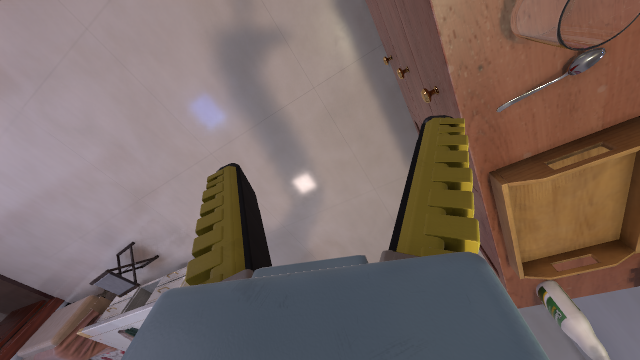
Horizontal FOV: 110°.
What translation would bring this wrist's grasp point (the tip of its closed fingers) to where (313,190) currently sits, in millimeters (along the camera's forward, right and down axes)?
(1396, -49, 82)

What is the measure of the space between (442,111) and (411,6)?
234mm

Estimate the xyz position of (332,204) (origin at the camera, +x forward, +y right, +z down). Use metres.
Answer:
(1.604, 0.088, 0.172)

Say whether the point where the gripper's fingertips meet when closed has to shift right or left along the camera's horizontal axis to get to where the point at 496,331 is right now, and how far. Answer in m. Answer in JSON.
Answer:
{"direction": "right", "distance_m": 0.022}

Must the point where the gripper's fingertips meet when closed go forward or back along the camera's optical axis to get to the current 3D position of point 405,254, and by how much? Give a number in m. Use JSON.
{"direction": "back", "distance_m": 0.081}

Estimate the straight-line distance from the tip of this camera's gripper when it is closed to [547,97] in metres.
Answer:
0.453

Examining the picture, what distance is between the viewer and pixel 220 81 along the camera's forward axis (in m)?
1.147

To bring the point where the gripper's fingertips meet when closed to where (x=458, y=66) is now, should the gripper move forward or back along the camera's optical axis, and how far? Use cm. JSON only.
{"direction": "forward", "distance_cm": 21.3}

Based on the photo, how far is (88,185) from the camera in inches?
62.72

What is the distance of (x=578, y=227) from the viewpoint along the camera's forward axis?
53.0 cm

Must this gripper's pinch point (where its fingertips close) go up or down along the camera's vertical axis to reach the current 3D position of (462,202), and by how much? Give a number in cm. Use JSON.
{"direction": "down", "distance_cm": 1.8}

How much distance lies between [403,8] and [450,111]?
235 mm

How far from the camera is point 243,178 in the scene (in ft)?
0.444

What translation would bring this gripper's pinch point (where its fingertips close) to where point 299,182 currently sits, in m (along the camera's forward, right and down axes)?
(1.361, -0.140, 0.028)

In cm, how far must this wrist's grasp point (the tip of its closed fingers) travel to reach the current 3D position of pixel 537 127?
47.0

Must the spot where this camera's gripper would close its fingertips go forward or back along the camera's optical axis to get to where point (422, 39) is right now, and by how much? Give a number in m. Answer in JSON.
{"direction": "forward", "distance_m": 0.307}

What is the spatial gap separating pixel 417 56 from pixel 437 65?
0.127m

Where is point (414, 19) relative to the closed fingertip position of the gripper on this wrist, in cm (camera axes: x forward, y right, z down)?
(29.9, 17.7, -29.8)

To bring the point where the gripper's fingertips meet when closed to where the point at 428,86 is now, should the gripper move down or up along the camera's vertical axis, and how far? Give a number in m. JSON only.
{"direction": "up", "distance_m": 0.220}

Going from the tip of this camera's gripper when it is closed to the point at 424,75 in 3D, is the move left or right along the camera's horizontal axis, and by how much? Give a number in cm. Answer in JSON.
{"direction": "right", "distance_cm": 24.8}
